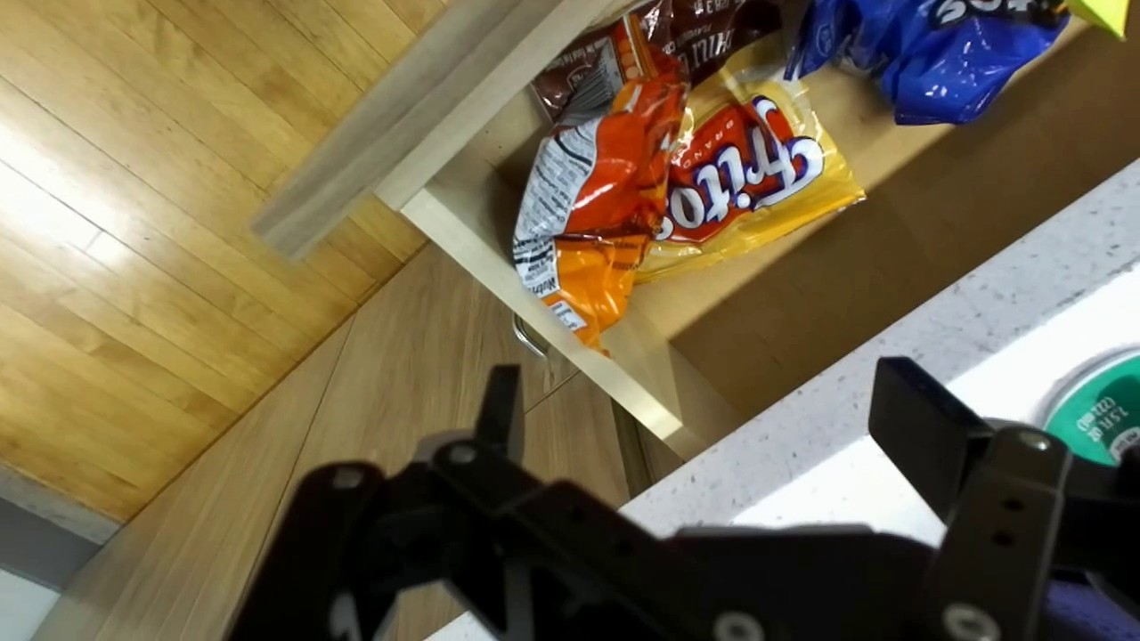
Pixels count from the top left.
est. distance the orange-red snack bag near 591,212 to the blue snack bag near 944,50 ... 15.1 cm.
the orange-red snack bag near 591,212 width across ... 5.1 cm.
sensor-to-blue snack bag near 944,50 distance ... 25.1 cm.
